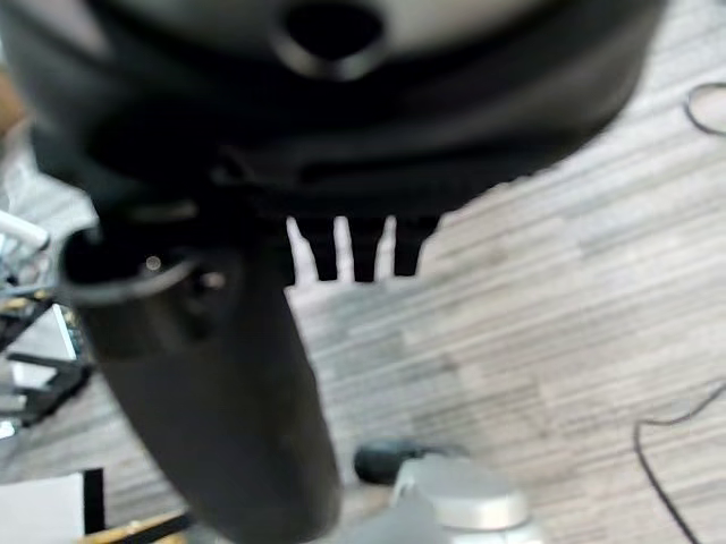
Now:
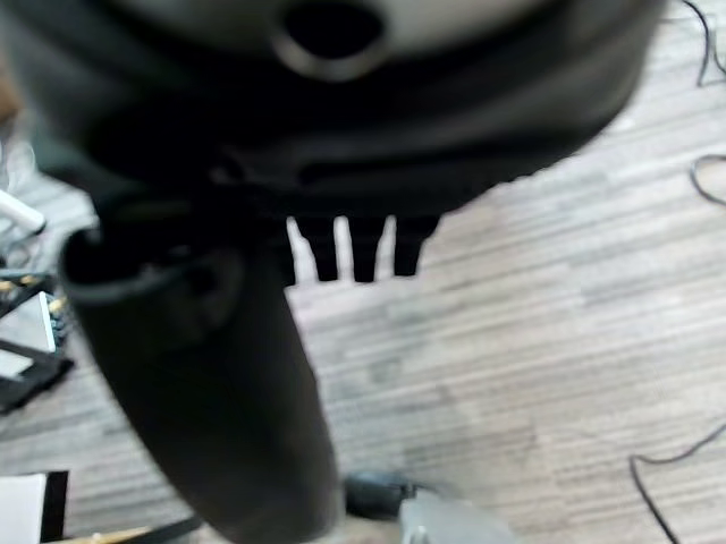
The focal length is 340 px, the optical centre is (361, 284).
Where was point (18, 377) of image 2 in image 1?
[45, 387]
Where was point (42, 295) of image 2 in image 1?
[56, 307]
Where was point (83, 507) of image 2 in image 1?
[120, 499]
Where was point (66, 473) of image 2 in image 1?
[101, 469]
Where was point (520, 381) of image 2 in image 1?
[520, 340]
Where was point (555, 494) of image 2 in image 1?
[562, 446]
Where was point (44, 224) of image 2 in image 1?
[48, 240]
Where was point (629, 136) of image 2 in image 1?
hidden
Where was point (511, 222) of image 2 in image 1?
hidden
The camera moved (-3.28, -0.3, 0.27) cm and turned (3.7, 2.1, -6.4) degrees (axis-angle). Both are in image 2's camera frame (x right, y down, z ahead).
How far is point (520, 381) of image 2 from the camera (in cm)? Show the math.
Match in image 1: (520, 340)
Lens distortion: small
With the camera's turn undone = (520, 340) rotated by (-3.7, -2.1, 6.4) degrees = (499, 378)
Shift in x = 499 - 520 = -21 px
Pixels from centre = 499 - 361 = 138 px
Depth = (focal length * move right - pixels from centre * move ahead) / shift = (340 * (-3.28) - 138 * 0.27) / (-21) = (-1115.2 - 37.26) / (-21) = -1152.46 / (-21) = 54.9 cm
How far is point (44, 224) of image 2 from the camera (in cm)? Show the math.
Match in image 1: (48, 240)
Lens distortion: small
With the camera's turn undone = (48, 240) rotated by (-3.7, -2.1, 6.4) degrees = (33, 225)
Shift in x = 33 - 44 = -11 px
Pixels from centre = 33 - 361 = -328 px
Depth = (focal length * move right - pixels from centre * move ahead) / shift = (340 * (-3.28) - (-328) * 0.27) / (-11) = (-1115.2 - (-88.56)) / (-11) = -1026.64 / (-11) = 93.3 cm
